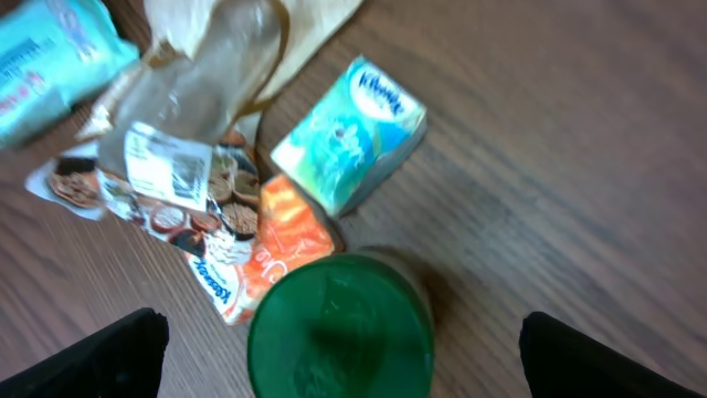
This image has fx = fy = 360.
Would a hand coming straight in from the right edge of the frame pass the packet at (359, 133)'s horizontal position before reaching the teal wipes pack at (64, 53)'s? Answer: yes
Which way should the camera pan to bring the teal wipes pack to the middle of the frame: left or right? Answer: left
If the image is covered over from the bottom upward, is the teal wipes pack hidden before the packet at (359, 133)? Answer: no
